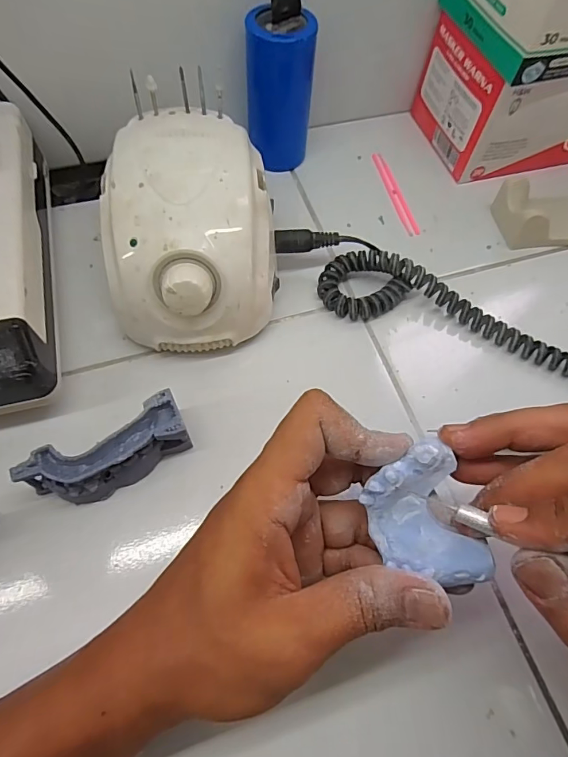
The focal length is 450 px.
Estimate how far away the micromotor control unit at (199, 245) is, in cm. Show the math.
Edges: (181, 108), (181, 353)
Physical size ≈ 16.0 cm
Size in pixels = 353 - 108 = 245 px
Distance = focal length · physical size / size in pixels = 450 · 16.0 / 245 = 29.4 cm
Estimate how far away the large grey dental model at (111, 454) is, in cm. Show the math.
Edges: (11, 480), (176, 403)
Physical size ≈ 10.2 cm
Size in pixels = √((176 - 11)² + (480 - 403)²) = 182 px
Distance = focal length · physical size / size in pixels = 450 · 10.2 / 182 = 25.2 cm
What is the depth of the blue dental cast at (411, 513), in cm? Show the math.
Edges: (426, 434), (483, 583)
Physical size ≈ 6.7 cm
Size in pixels = √((483 - 426)² + (583 - 434)²) = 160 px
Distance = focal length · physical size / size in pixels = 450 · 6.7 / 160 = 18.8 cm
